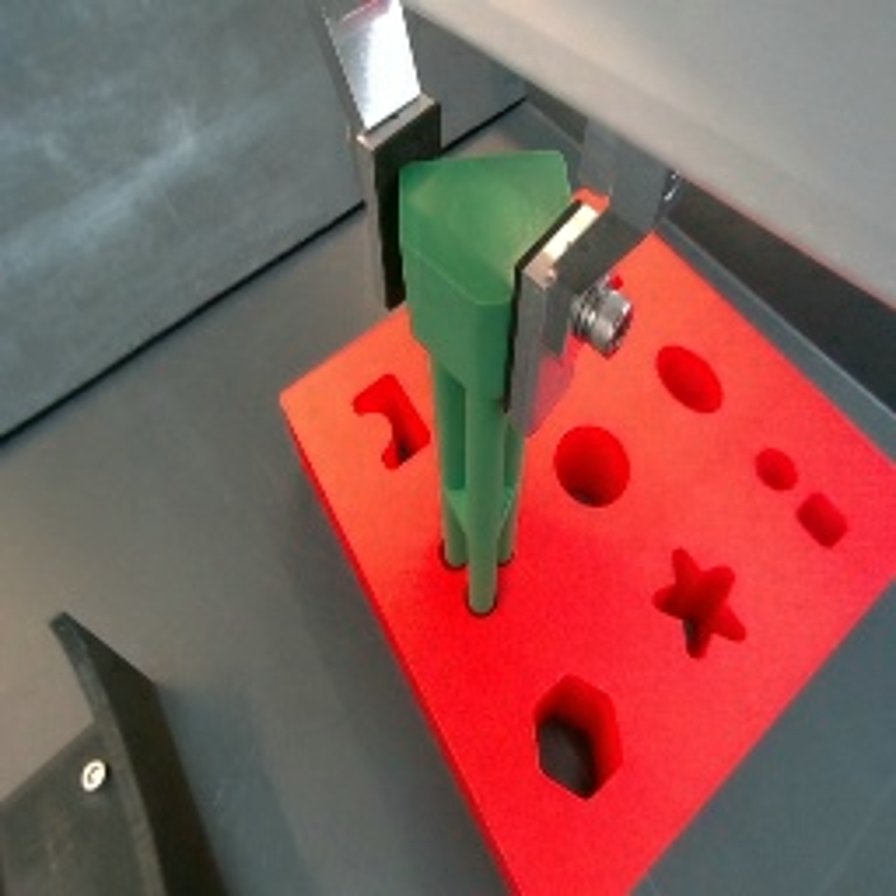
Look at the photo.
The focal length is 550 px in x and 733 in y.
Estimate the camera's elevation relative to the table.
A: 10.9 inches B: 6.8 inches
A: 10.9 inches
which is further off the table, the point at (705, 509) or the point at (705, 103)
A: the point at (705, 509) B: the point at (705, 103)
B: the point at (705, 103)
